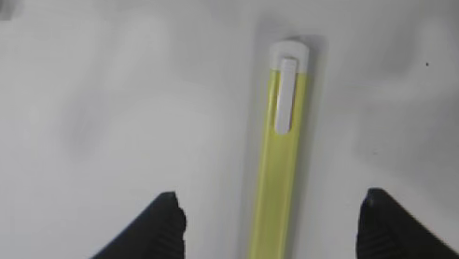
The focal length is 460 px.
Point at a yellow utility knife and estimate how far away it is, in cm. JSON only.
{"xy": [278, 200], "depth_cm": 18.6}
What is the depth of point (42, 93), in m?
0.195
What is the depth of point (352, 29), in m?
0.186
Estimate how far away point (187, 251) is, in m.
0.201
